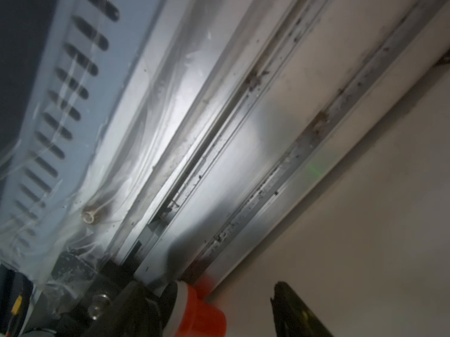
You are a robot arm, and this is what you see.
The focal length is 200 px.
[request] Give me the range from the camera to the orange stamp at 199,323. A rough figure will do.
[reply] ~97 millimetres
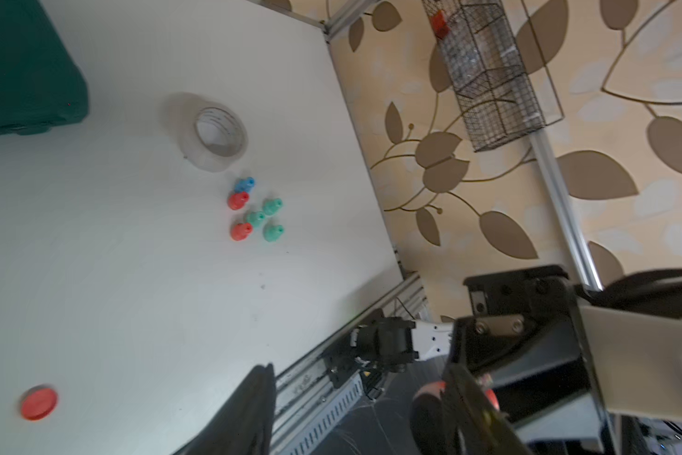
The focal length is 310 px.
[request] Give me the range from the camera to the small red disc at 39,403. A rough figure will do.
[reply] ~314 millimetres
